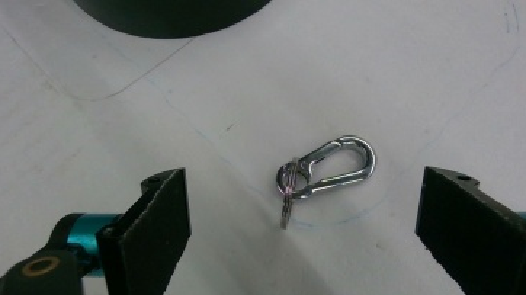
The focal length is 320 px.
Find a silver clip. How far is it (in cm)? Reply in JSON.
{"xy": [348, 141], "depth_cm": 15.0}
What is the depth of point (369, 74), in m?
0.164
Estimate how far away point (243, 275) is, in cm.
13.6
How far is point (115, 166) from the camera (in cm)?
15.2
